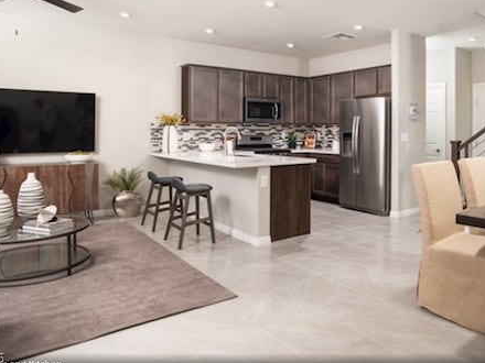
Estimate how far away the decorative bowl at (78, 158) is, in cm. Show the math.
Opposite edges: (64, 158), (92, 158)
True size ≈ 37.6 cm
Apparent size = 92 − 64 = 28 px
Focal length ≈ 380 px
Distance = focal length × true size ÷ apparent size = 380 × 37.6 ÷ 28 = 510.3 cm
